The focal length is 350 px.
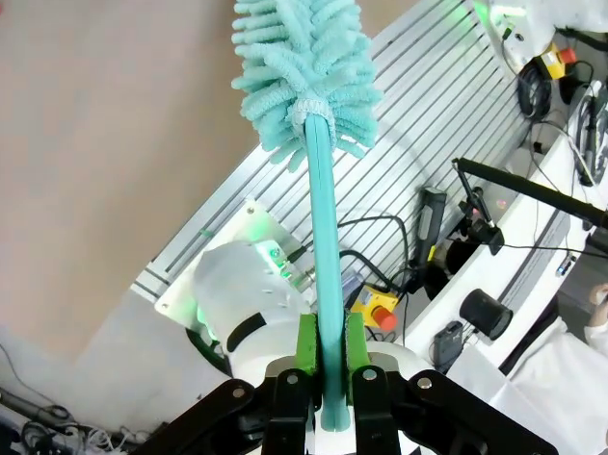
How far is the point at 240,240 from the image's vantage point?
0.543 m

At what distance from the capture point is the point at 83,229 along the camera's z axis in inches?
12.47

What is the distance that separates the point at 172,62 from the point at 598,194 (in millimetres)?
1258

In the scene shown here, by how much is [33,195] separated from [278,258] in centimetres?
36.8

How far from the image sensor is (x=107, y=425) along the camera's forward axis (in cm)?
137.0

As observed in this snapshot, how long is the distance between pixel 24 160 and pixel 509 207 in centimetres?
85.7

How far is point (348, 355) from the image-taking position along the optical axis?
116 millimetres

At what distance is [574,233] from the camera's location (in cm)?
88.6

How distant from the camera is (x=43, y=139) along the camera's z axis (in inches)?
10.50

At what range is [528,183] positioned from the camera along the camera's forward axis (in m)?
0.423

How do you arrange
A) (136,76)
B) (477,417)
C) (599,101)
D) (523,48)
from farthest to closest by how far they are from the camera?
1. (599,101)
2. (523,48)
3. (136,76)
4. (477,417)

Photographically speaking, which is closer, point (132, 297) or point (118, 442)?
point (132, 297)

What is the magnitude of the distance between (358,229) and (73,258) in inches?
18.80

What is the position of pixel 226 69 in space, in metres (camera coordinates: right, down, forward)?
(-0.078, -0.158, 0.321)

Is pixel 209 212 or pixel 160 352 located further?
pixel 160 352

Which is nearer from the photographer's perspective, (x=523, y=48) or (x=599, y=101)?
(x=523, y=48)

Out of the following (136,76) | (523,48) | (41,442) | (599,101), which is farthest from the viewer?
(41,442)

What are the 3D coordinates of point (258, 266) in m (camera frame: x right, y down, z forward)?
(-0.064, 0.055, 0.488)

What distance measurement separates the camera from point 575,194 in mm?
793

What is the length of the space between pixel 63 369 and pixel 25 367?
200 millimetres

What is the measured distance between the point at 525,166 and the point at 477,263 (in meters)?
0.279

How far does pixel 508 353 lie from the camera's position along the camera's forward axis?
95.6 centimetres

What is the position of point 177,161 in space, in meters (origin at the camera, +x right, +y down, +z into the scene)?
(-0.128, -0.068, 0.337)
